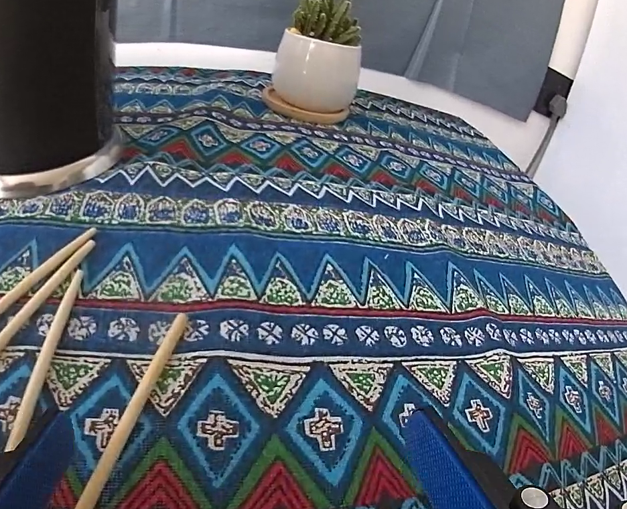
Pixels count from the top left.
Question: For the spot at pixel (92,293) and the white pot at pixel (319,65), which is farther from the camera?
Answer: It would be the white pot at pixel (319,65).

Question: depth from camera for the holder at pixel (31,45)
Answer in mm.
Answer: That's 149 millimeters.

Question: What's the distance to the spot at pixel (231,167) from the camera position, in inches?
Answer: Roughly 10.0 inches.

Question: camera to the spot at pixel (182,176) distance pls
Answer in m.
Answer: The camera is 0.232 meters from the spot at pixel (182,176).

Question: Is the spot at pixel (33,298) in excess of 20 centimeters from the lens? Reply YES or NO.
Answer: NO

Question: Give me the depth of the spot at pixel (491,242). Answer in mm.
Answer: About 272 millimeters from the camera.

